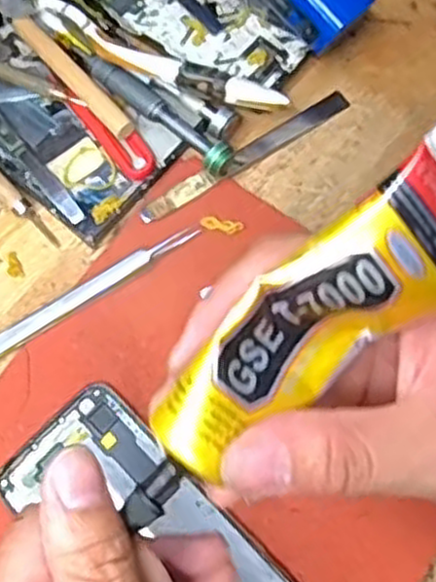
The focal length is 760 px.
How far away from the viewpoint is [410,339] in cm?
23.3

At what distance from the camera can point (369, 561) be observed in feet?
1.161

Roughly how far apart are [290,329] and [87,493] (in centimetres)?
7.4

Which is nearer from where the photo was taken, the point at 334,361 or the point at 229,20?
the point at 334,361

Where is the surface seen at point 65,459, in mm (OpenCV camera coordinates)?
(-43, 47, 215)

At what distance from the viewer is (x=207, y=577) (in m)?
0.261

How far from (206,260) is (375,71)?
142 mm

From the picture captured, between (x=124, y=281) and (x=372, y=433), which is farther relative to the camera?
(x=124, y=281)

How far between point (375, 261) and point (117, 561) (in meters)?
0.106

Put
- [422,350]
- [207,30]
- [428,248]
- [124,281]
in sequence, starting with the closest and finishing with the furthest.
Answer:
[428,248] → [422,350] → [124,281] → [207,30]

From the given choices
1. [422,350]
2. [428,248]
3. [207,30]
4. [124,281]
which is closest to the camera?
[428,248]

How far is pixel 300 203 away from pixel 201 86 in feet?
0.261

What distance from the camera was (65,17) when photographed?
398 millimetres

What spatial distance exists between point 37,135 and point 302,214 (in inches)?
5.77

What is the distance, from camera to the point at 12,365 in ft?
1.223

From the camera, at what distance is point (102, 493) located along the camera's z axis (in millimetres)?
218

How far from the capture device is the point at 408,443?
0.712 feet

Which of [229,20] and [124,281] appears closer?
[124,281]

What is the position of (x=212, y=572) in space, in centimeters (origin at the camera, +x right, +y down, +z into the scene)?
(-0.2, 9.3, 26.2)

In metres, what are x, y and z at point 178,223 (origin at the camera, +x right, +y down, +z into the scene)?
(-0.020, -0.035, 0.386)

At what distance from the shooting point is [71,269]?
0.388 m

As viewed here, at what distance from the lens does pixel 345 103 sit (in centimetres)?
41.5
